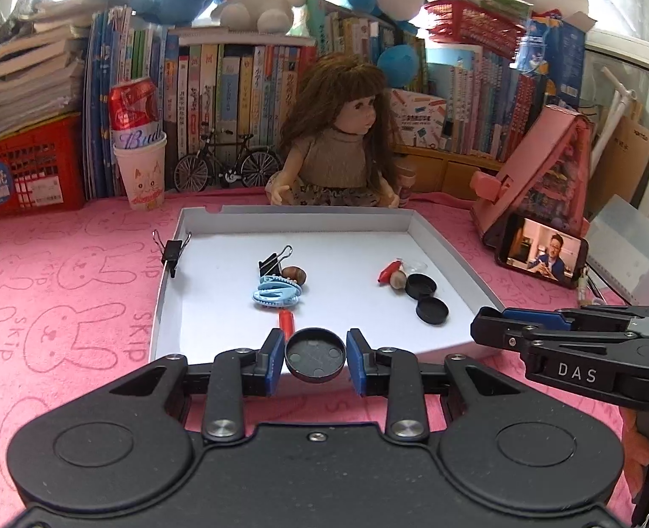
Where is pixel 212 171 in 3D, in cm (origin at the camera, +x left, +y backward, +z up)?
(17.1, -44.6, 14.1)

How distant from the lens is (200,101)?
0.410 meters

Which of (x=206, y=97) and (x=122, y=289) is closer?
(x=122, y=289)

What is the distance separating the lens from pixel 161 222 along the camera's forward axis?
375mm

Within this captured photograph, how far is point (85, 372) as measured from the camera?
7.09 inches

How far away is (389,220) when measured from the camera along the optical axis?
0.417m

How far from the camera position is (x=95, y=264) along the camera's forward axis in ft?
0.923

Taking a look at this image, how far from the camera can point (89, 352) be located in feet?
0.642

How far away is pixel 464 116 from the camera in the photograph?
516 millimetres

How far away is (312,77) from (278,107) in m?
0.123

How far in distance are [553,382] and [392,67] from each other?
494 mm

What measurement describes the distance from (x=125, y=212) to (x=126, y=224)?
38 millimetres

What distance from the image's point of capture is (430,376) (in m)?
0.094

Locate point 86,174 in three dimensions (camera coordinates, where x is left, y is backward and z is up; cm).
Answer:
(37.1, -37.5, 13.9)

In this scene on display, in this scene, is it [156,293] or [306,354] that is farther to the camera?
[156,293]

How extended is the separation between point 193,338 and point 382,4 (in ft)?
1.889

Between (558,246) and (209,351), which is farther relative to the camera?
(558,246)

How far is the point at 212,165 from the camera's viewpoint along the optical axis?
44.9 centimetres

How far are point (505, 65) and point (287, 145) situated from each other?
0.511 meters

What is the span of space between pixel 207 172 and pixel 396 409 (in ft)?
1.499

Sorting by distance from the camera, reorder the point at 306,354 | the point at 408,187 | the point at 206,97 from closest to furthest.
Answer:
1. the point at 306,354
2. the point at 206,97
3. the point at 408,187

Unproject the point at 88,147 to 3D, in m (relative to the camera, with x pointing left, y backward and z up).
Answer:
(0.358, -0.356, 0.176)

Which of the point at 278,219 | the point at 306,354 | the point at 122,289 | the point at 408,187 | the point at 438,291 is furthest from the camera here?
the point at 408,187
